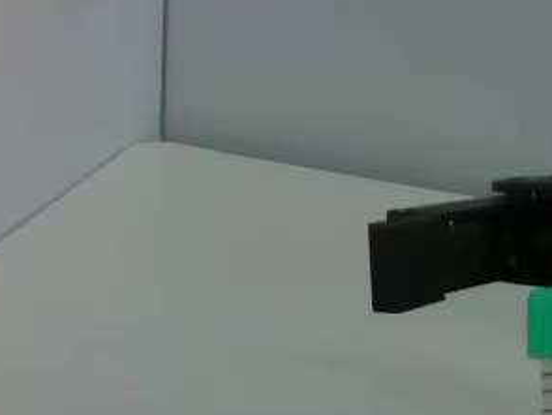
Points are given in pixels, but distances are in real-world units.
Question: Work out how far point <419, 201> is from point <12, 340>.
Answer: Around 328 mm.

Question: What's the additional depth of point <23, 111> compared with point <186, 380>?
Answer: About 120 mm further away.

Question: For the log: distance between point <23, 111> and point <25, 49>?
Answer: That's roughly 35 mm.

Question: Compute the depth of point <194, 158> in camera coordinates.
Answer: That's 828 mm.

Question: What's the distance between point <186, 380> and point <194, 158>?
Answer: Looks like 307 mm.

